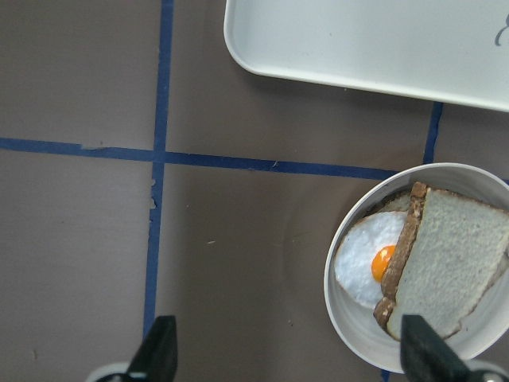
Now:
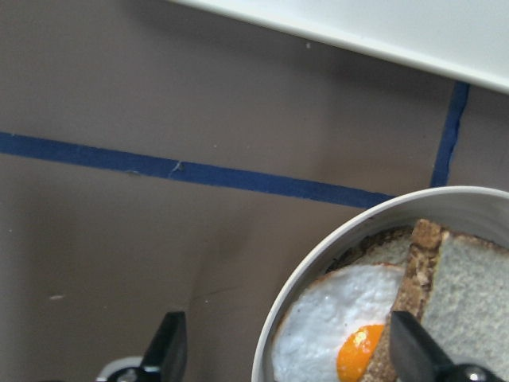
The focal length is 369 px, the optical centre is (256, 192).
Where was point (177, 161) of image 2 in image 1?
[275, 161]
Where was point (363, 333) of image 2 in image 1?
[385, 250]
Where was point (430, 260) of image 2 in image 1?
[421, 203]
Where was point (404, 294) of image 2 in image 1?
[407, 223]
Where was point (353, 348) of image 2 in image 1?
[380, 259]
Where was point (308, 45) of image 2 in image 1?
[345, 90]
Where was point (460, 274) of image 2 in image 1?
[438, 211]
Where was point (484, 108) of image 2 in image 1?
[453, 114]
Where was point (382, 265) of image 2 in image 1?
[394, 211]
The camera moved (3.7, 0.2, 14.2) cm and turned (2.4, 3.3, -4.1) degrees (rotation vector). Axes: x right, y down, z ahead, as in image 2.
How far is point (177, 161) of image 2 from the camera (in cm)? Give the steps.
Match in image 1: (275, 161)
Lens distortion: small
Without the rotation = (275, 161) rotated by (-2.4, -3.3, 4.1) degrees = (255, 177)
Parallax in x = 255 − 177 = 78 px
Pixels from centre = 255 − 256 = -1 px
Depth = (focal length × move right − pixels from centre × move ahead) / parallax = (369 × 3.7 − (-1) × 14.2) / 78 = (1365.3 − (-14.2)) / 78 = 1379.5 / 78 = 17.7 cm
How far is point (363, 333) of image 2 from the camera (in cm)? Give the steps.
Match in image 1: (385, 250)
Lens distortion: small
Without the rotation = (385, 250) rotated by (-2.4, -3.3, 4.1) degrees = (358, 273)
Parallax in y = 273 − 333 = -60 px
Pixels from centre = 273 − 192 = 81 px
Depth = (focal length × move down − pixels from centre × move ahead) / parallax = (369 × 0.2 − 81 × 14.2) / (-60) = (73.8 − 1150.2) / (-60) = -1076.4 / (-60) = 17.9 cm
